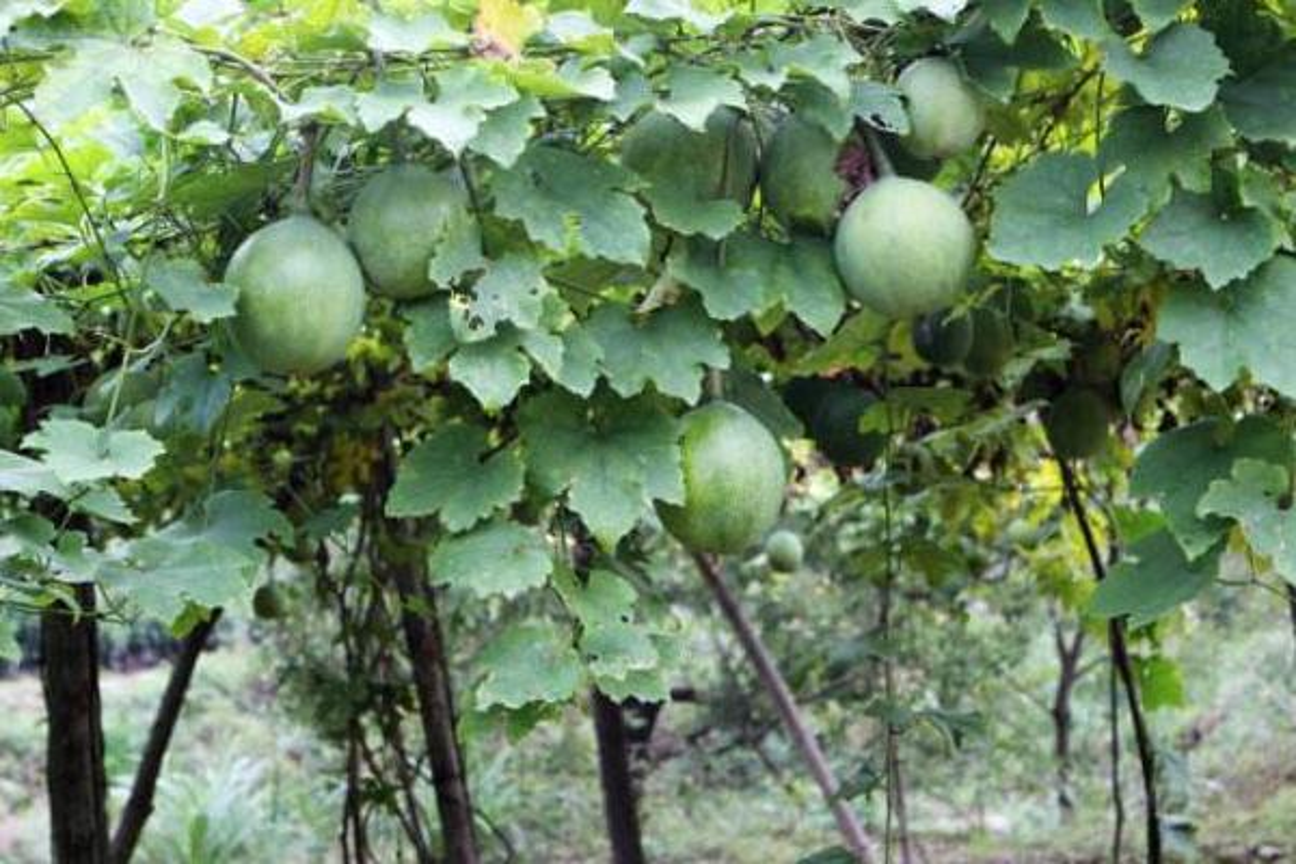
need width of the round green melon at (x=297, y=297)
0.15 meters
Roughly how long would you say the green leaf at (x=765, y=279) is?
0.22 meters
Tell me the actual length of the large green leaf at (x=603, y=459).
0.22 meters
